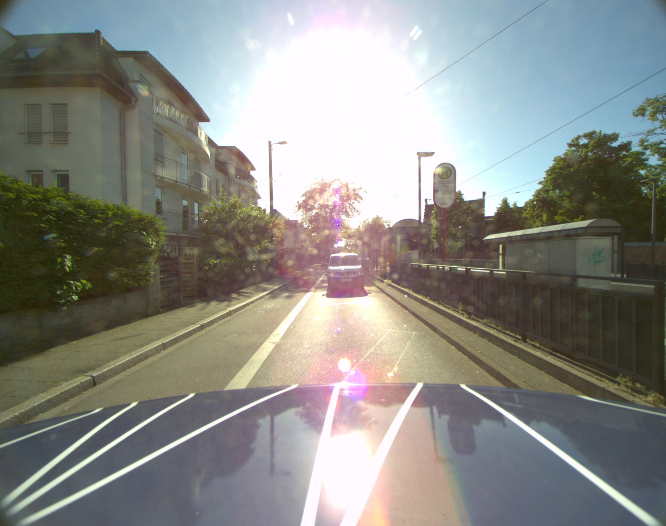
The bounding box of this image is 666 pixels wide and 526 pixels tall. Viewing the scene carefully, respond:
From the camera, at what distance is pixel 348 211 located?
161 feet

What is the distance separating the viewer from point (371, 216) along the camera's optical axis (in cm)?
6910

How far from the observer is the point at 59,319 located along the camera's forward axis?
4.02 metres

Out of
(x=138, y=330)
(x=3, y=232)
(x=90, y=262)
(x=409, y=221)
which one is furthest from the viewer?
(x=409, y=221)

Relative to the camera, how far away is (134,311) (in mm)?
5758

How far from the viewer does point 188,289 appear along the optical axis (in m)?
8.97

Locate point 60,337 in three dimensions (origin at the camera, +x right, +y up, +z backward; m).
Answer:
(-4.64, -1.27, -4.26)

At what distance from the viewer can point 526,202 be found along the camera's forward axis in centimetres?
4086

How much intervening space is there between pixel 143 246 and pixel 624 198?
5707 cm

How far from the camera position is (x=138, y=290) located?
5.75m

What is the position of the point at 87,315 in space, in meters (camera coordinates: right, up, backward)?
(-4.63, -0.99, -4.69)

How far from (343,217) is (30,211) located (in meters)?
46.1

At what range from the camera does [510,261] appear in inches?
141

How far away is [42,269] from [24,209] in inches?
35.9

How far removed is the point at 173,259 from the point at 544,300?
8.46 metres

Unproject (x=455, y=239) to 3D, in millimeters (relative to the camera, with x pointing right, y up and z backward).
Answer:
(26628, 5062, -52354)

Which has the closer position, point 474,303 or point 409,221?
point 474,303

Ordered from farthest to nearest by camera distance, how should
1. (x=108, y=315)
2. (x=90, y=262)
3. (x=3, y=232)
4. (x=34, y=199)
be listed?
(x=108, y=315)
(x=90, y=262)
(x=34, y=199)
(x=3, y=232)

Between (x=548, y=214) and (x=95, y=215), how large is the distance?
4947 centimetres

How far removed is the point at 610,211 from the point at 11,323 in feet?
180

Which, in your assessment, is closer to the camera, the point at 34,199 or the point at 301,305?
the point at 34,199

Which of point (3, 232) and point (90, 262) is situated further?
point (90, 262)

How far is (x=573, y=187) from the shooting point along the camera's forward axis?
35.1 metres
